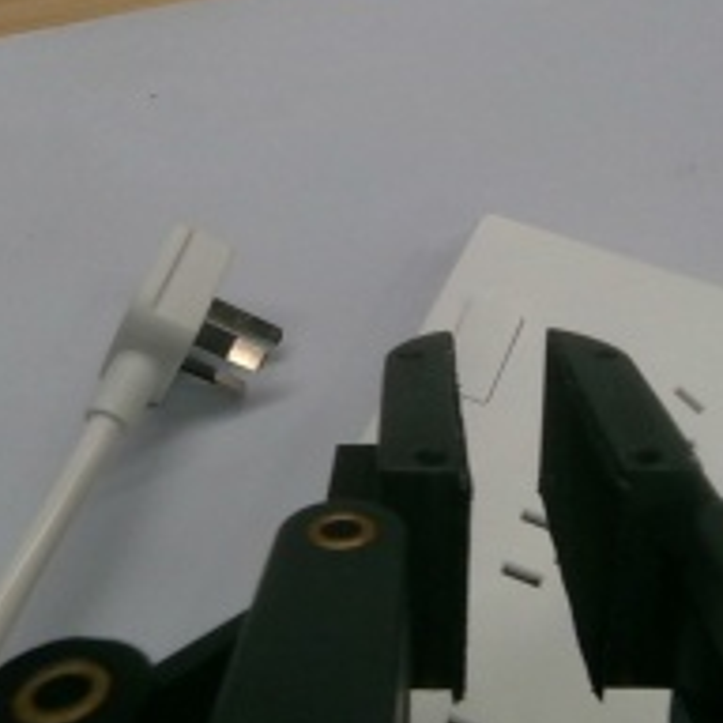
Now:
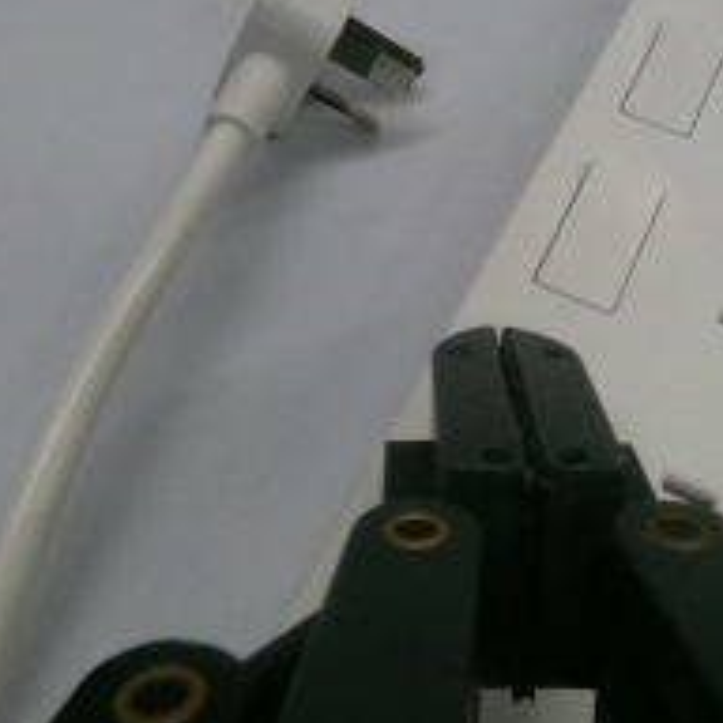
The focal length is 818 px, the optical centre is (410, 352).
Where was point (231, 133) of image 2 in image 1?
[105, 423]
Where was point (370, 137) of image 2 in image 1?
[236, 399]
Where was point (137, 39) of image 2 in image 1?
[40, 317]
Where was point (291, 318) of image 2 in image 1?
[162, 572]
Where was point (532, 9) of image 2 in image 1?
[382, 269]
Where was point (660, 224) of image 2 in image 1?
hidden
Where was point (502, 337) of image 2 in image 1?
hidden
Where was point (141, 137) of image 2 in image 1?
[39, 410]
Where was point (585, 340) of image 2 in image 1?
hidden
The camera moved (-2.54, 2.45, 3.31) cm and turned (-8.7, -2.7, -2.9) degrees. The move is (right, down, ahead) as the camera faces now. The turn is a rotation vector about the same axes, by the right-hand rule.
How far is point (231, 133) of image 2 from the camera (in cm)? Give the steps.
In image 1: (105, 423)
Lens distortion: small
Without the rotation = (105, 423) rotated by (8.7, 2.7, 2.9) degrees = (148, 284)
Parallax in y = 284 − 133 = 151 px
Pixels from centre = 284 − 352 = -68 px
Depth = (focal length × move down − pixels from centre × move ahead) / parallax = (818 × 2.45 − (-68) × 3.31) / 151 = (2004.1 − (-225.08)) / 151 = 2229.18 / 151 = 14.8 cm
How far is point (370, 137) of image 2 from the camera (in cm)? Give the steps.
In image 1: (236, 399)
Lens distortion: small
Without the rotation = (236, 399) rotated by (8.7, 2.7, 2.9) degrees = (276, 267)
Parallax in y = 267 − 137 = 130 px
Pixels from centre = 267 − 352 = -85 px
Depth = (focal length × move down − pixels from centre × move ahead) / parallax = (818 × 2.45 − (-85) × 3.31) / 130 = (2004.1 − (-281.35)) / 130 = 2285.45 / 130 = 17.6 cm
